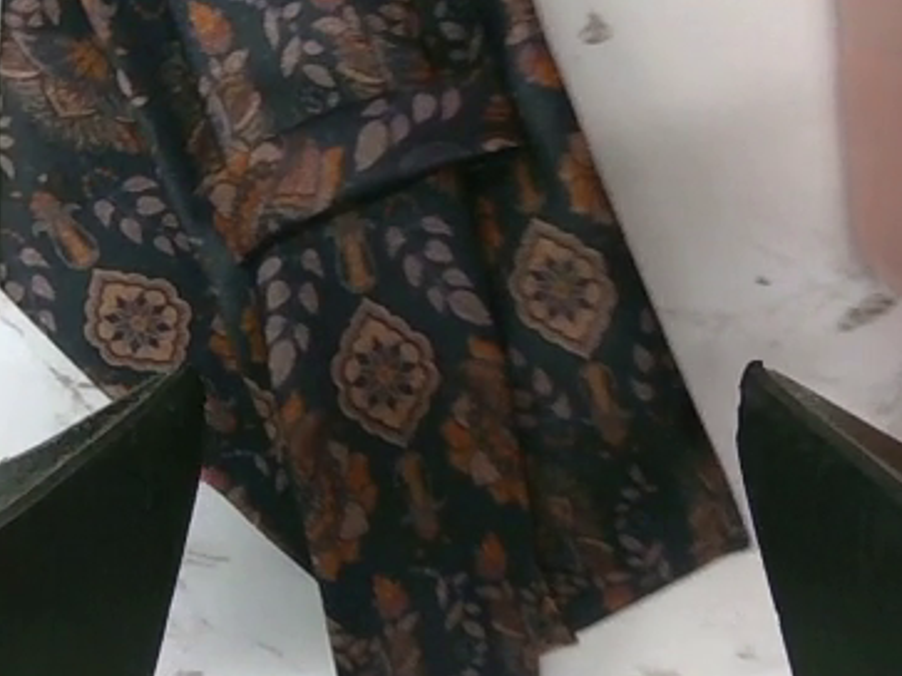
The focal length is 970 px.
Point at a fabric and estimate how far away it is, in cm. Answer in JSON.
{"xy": [299, 172], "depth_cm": 13.4}
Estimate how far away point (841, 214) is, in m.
0.183
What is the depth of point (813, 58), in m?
0.172
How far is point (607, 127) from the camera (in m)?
0.168
